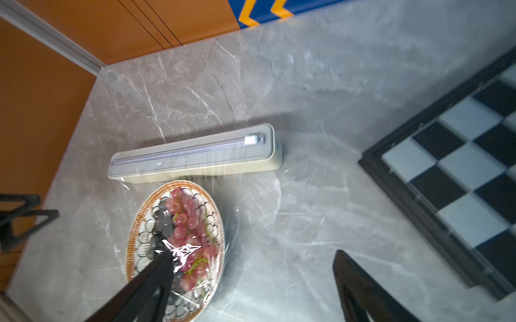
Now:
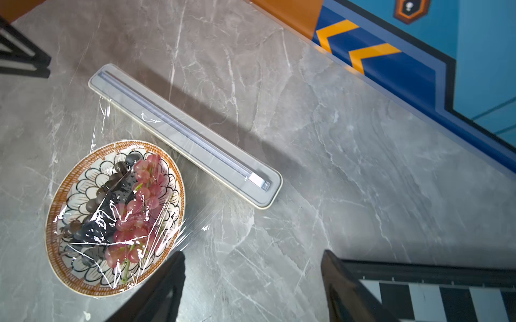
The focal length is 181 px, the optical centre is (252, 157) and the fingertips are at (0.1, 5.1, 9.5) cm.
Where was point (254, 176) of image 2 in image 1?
[247, 138]
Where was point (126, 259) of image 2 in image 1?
[198, 276]
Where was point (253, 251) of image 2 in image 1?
[293, 203]
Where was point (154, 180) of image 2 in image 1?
[185, 207]
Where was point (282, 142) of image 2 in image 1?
[263, 109]
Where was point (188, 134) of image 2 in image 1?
[185, 152]
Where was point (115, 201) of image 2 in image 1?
[165, 239]
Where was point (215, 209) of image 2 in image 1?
[244, 195]
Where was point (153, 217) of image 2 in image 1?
[200, 234]
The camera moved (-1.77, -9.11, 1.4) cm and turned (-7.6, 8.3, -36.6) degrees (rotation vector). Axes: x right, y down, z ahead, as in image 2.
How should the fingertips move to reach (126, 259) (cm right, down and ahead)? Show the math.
Match in image 1: (198, 276)
Lens distortion: small
Corrected for the turn = (198, 276) rotated by (7.6, -8.3, 36.6) degrees = (118, 190)
Parallax in y = 190 - 259 = -69 px
Pixels from centre = 190 - 157 = 33 px
Depth = (focal length · move down - pixels from centre · move ahead) / parallax = (181 · (-9.11) - 33 · 1.4) / (-69) = (-1648.91 - 46.2) / (-69) = -1695.11 / (-69) = 24.6 cm
Right of the camera ≈ -17.1 cm
Down from the camera ≈ 13.0 cm
From the fingertips = (right, down, depth) - fingertips = (-17.1, 13.0, 24.6) - (0.1, 5.1, 9.5) = (-17.2, 7.9, 15.1) cm
If I closed now, would that point be between the fingertips? no
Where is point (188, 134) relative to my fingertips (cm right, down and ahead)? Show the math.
Match in image 1: (185, 152)
Lens distortion: small
Corrected for the turn = (185, 152) rotated by (7.6, -8.3, 36.6) degrees = (179, 77)
Parallax in y = 77 - 134 = -57 px
Pixels from centre = 77 - 157 = -80 px
Depth = (focal length · move down - pixels from centre · move ahead) / parallax = (181 · (-9.11) - (-80) · 1.4) / (-57) = (-1648.91 - (-112)) / (-57) = -1536.91 / (-57) = 27.0 cm
Right of the camera ≈ -9.6 cm
Down from the camera ≈ -3.2 cm
From the fingertips = (right, down, depth) - fingertips = (-9.6, -3.2, 27.0) - (0.1, 5.1, 9.5) = (-9.7, -8.3, 17.5) cm
If I closed now, would that point be between the fingertips? no
